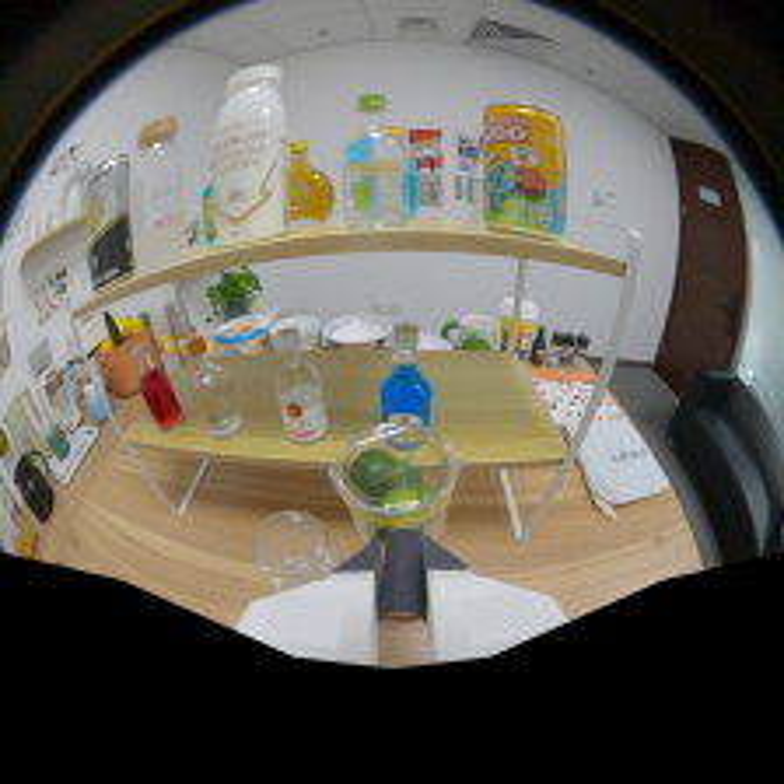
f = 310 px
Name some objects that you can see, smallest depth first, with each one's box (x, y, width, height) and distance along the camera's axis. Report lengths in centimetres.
- clear glass bottle: [343, 94, 63, 134]; 13.3 cm
- blue liquid bottle: [382, 326, 48, 101]; 22.1 cm
- clear glass bottle: [273, 329, 56, 115]; 22.2 cm
- clear glass bottle: [287, 140, 49, 88]; 22.8 cm
- clear glass bottle: [189, 336, 56, 105]; 23.1 cm
- red liquid bottle: [133, 343, 53, 87]; 23.9 cm
- clear drinking glass: [252, 511, 88, 81]; 25.4 cm
- two-tier wooden shelf: [74, 220, 566, 302]; 29.4 cm
- white notebook: [581, 416, 87, 88]; 38.5 cm

